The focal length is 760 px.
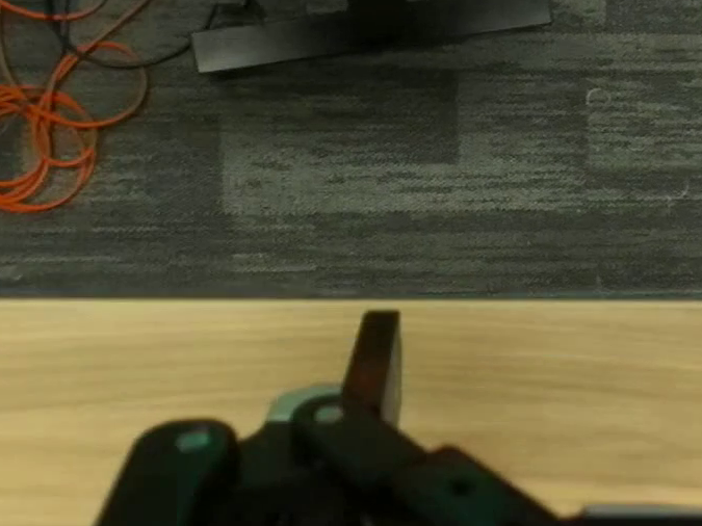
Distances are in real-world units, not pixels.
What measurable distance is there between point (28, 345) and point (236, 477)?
0.238m

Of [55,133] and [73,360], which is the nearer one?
[73,360]

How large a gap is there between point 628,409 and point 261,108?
35.31 inches

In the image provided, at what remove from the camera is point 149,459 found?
10.9cm

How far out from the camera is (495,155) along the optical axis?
1.135 meters

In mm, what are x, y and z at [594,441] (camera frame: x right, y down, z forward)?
(105, 77, 320)

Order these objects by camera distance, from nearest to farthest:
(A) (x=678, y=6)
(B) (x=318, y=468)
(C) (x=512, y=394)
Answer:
(B) (x=318, y=468) < (C) (x=512, y=394) < (A) (x=678, y=6)

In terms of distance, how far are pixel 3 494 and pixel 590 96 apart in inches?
39.50

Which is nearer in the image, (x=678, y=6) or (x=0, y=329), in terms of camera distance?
(x=0, y=329)

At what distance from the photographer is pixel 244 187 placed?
1.143 m

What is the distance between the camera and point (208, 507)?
0.332ft

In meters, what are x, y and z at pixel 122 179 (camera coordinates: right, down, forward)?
(-0.321, -0.121, 1.145)

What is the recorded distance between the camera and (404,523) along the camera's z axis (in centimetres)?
9.1

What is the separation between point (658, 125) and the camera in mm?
1128

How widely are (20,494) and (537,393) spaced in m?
0.211

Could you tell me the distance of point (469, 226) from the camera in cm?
114.4

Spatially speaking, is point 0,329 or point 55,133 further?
point 55,133

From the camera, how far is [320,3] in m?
1.096

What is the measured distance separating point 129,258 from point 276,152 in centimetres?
25.8

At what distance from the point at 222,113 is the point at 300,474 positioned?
3.484 ft

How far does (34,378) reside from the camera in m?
0.324

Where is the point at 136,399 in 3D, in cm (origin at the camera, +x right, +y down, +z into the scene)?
(-8.4, 5.4, 32.4)

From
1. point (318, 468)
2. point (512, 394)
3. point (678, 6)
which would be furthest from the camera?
point (678, 6)
